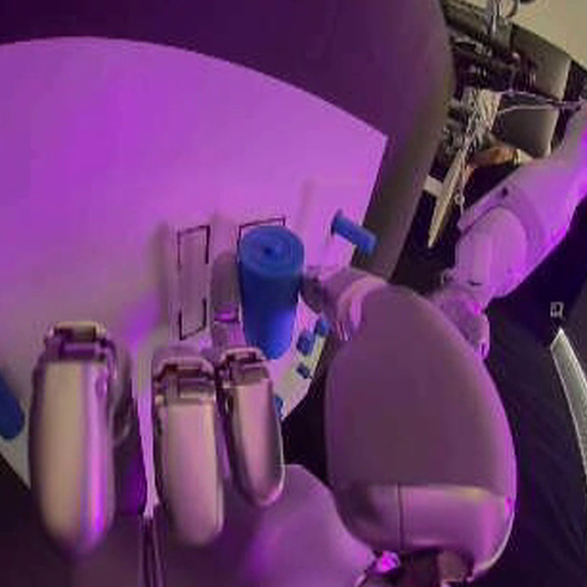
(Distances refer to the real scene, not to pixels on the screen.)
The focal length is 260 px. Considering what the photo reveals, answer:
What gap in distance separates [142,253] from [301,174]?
124 mm

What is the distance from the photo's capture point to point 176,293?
0.443ft

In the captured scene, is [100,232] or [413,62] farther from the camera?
[413,62]

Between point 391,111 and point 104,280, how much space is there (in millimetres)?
328

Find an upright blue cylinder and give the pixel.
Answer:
[270, 289]

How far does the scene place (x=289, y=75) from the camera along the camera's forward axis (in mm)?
142

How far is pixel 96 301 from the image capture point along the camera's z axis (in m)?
0.097

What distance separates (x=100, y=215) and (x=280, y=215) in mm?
123

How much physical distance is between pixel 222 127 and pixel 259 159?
33mm

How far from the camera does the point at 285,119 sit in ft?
0.507

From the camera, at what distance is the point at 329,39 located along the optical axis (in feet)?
0.501

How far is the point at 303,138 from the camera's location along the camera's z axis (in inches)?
6.92

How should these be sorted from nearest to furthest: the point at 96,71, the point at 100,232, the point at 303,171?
the point at 96,71 → the point at 100,232 → the point at 303,171

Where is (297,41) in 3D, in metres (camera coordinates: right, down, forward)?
(0.003, -0.126, 0.133)

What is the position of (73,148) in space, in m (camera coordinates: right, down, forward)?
(-0.080, -0.045, 0.069)

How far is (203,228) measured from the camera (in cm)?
13.0

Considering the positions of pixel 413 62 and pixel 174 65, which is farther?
pixel 413 62

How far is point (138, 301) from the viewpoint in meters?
0.117
